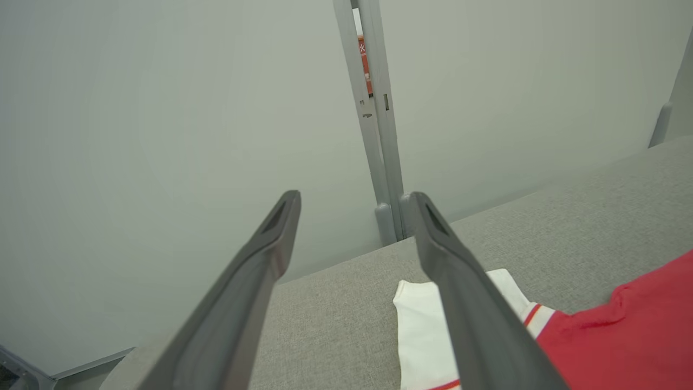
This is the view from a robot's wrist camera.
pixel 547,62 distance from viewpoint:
24.0 in
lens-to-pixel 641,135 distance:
32.5 in
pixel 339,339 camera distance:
10.4 in
